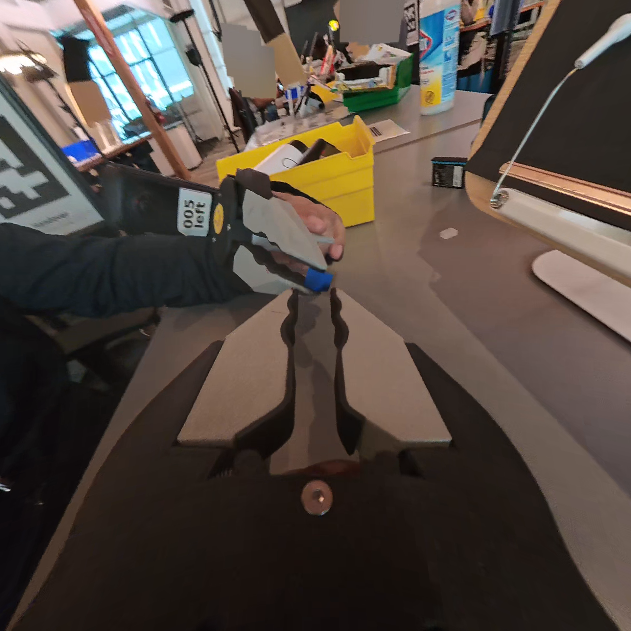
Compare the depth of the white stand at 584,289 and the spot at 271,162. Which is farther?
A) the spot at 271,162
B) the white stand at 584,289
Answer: A
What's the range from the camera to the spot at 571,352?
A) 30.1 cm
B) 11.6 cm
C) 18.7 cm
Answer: C
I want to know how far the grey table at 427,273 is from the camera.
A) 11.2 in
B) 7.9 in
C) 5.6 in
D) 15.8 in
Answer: A
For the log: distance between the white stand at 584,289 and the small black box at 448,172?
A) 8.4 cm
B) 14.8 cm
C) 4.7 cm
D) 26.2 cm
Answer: D
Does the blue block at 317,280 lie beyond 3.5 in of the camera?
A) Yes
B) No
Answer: A
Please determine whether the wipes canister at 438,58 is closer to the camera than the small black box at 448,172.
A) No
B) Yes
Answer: A
